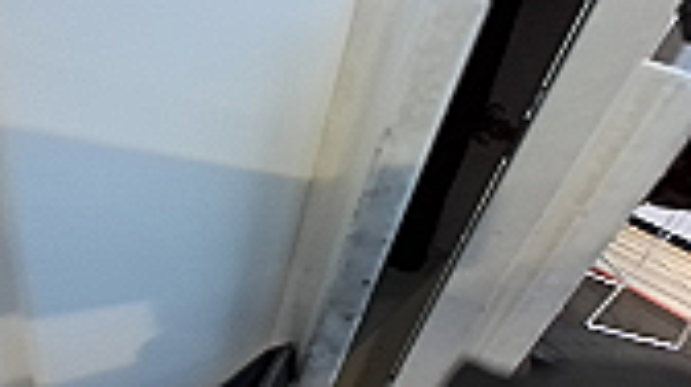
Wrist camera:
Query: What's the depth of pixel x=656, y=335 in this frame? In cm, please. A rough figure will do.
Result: 191
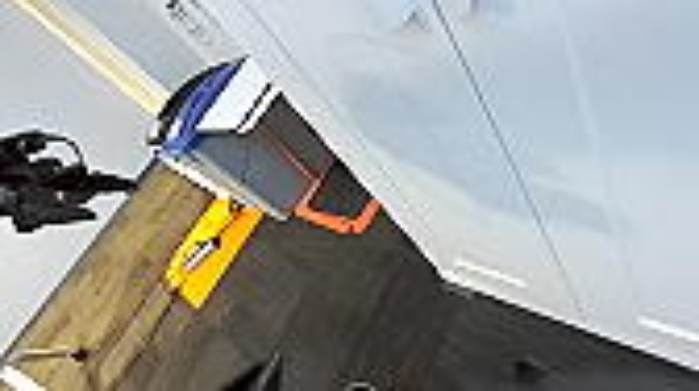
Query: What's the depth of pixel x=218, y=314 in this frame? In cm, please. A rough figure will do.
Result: 173
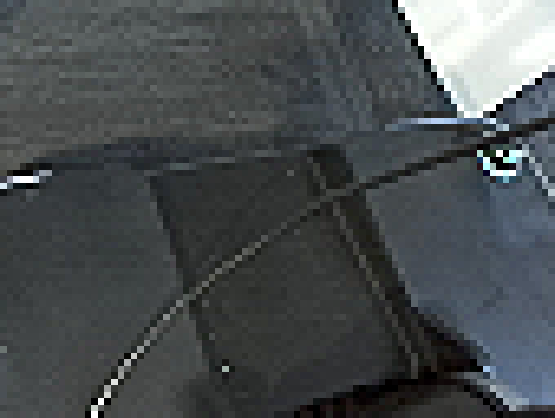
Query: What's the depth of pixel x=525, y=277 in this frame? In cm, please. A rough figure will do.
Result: 58
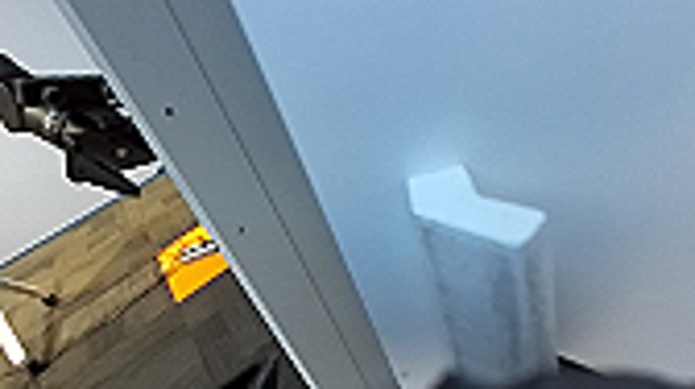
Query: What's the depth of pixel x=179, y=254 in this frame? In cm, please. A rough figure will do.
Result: 215
